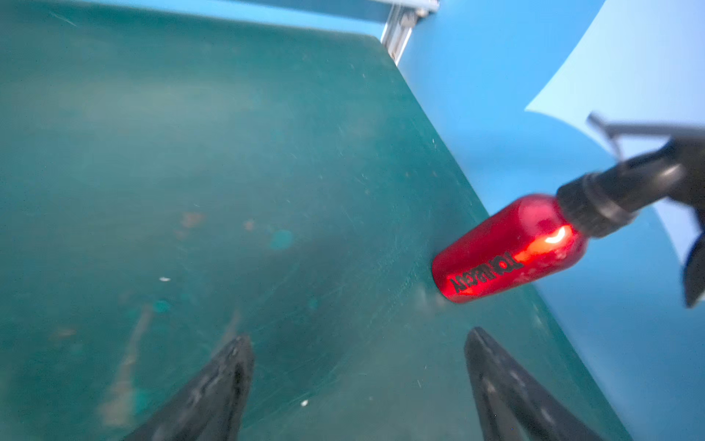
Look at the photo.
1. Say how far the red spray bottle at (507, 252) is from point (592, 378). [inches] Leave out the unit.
6.9
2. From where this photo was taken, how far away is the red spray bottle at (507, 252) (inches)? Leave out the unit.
6.3
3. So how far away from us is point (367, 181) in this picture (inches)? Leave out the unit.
10.3
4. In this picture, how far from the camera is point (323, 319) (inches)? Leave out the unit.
7.1
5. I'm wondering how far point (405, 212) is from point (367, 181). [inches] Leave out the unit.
2.0
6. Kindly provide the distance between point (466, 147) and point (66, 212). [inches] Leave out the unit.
14.6
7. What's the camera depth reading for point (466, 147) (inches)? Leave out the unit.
12.2
